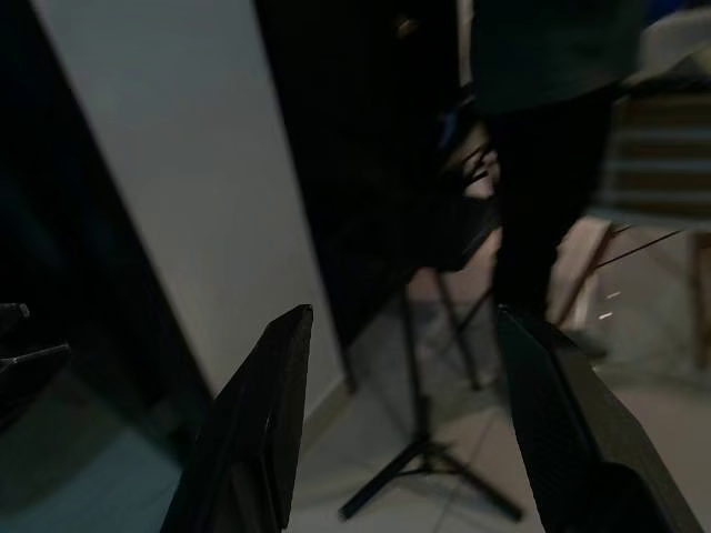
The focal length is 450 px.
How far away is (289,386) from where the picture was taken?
0.082 m

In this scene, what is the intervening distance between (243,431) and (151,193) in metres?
0.688

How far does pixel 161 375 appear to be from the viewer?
89.6cm

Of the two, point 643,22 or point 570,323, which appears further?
point 570,323

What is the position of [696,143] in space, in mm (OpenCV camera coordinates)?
(649, -225, 860)

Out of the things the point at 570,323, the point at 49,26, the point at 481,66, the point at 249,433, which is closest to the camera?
the point at 249,433

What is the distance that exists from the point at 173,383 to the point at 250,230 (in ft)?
1.107

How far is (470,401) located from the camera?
1.116 meters

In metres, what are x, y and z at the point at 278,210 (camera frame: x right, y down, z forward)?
(-0.152, -0.100, 0.883)

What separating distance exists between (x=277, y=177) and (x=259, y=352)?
31.81 inches

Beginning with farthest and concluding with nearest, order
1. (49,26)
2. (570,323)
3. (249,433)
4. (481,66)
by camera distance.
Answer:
(570,323), (481,66), (49,26), (249,433)

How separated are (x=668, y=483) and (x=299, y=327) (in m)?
0.069

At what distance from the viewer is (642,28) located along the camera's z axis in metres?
0.660

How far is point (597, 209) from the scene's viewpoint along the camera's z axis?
1.001 m

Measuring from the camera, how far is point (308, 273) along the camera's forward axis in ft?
3.204

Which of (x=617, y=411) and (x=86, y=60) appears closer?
(x=617, y=411)

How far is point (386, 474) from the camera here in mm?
943

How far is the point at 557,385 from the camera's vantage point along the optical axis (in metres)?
0.078

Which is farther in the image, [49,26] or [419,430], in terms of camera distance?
[419,430]

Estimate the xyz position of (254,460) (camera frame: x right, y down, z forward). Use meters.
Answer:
(-0.015, 0.030, 0.067)

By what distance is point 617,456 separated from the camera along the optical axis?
6.6 centimetres

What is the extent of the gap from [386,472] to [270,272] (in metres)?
0.484
